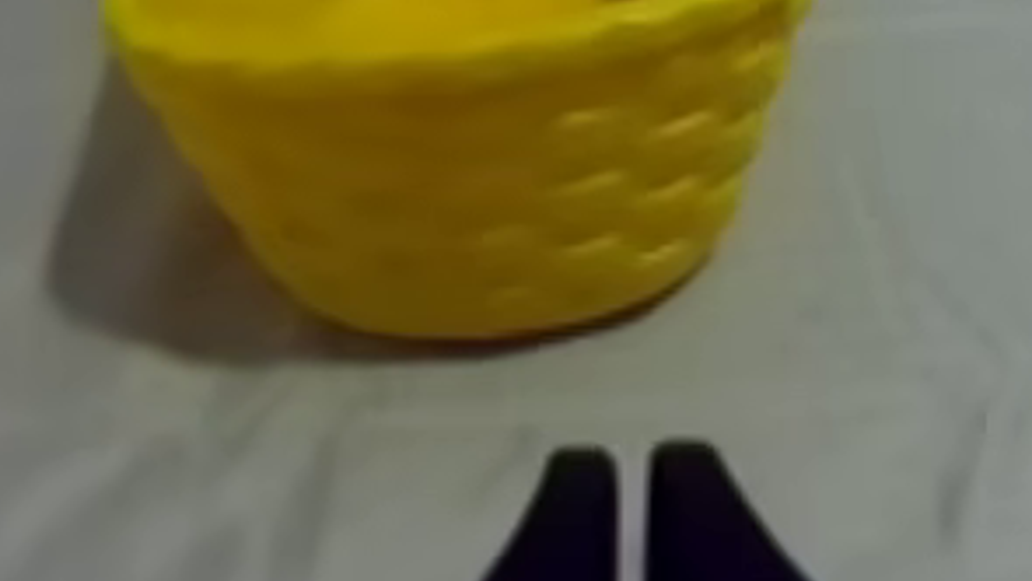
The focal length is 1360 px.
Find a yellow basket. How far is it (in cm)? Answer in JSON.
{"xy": [477, 173], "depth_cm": 32.9}
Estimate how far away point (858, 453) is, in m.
0.355
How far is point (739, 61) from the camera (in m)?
0.336
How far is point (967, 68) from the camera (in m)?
0.482
